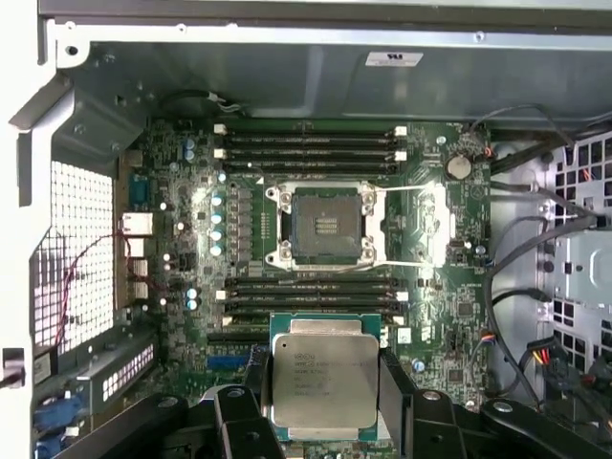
Looking at this photo, what's the depth of the green motherboard at pixel <183, 183>?
[a] 154 millimetres
[b] 322 millimetres
Answer:
[b]
Looking at this photo, what's the depth of the cpu at pixel <326, 381>?
[a] 92 millimetres
[b] 245 millimetres
[c] 150 millimetres
Answer:
[c]
Looking at this photo, what's the depth of the socket at pixel <326, 225>?
[a] 1461 millimetres
[b] 687 millimetres
[c] 323 millimetres
[d] 152 millimetres
Answer:
[c]
Looking at this photo, what's the depth of the point at <145, 400>?
[a] 102 millimetres
[b] 60 millimetres
Answer:
[a]
Looking at this photo, what's the depth of the point at <441, 284>?
[a] 220 millimetres
[b] 329 millimetres
Answer:
[b]
Looking at this photo, what's the depth of the point at <530, 40>?
[a] 345 millimetres
[b] 178 millimetres
Answer:
[b]
How far away does the point at <430, 171> sit from the point where this was shot?
[a] 328 millimetres
[b] 182 millimetres
Answer:
[a]
